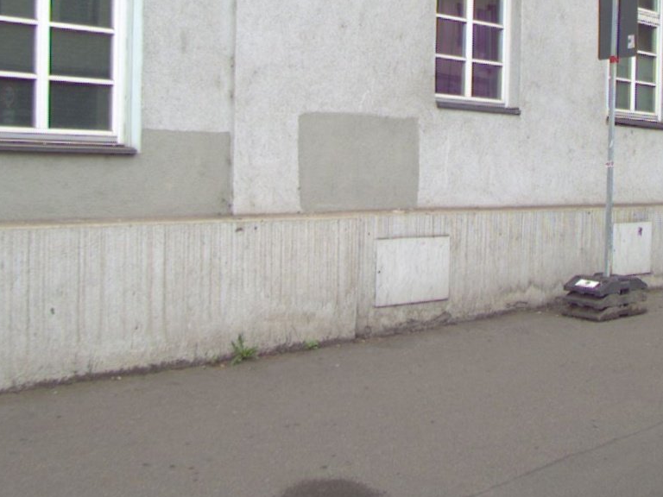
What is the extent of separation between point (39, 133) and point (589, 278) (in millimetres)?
4884

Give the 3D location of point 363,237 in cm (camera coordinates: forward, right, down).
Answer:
(682, 25, -9)

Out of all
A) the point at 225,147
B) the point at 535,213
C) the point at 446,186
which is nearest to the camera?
the point at 225,147

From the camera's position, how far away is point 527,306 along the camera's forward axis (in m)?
7.96

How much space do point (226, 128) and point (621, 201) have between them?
4.71m

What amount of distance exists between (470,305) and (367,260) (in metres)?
1.27

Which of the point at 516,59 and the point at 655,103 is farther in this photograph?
the point at 655,103

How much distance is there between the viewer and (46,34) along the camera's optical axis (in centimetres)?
541

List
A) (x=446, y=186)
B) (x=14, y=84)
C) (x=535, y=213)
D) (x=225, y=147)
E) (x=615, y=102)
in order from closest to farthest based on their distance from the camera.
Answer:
(x=14, y=84) → (x=225, y=147) → (x=446, y=186) → (x=535, y=213) → (x=615, y=102)

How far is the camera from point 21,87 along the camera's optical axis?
213 inches

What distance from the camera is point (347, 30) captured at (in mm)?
6744

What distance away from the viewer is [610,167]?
899 centimetres

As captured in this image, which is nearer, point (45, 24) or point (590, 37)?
point (45, 24)

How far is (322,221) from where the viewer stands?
654 centimetres

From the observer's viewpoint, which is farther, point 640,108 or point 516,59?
point 640,108

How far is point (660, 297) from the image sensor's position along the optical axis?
28.2ft

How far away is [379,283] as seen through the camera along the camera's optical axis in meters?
6.98

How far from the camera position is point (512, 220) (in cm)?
791

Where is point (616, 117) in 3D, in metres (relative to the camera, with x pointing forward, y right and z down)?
(8.96, 3.05, -1.34)

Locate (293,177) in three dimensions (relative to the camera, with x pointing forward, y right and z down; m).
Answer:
(6.47, -0.29, -0.52)

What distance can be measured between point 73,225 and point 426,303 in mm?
3104

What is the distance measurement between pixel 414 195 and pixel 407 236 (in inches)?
15.7

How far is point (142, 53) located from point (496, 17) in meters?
3.68
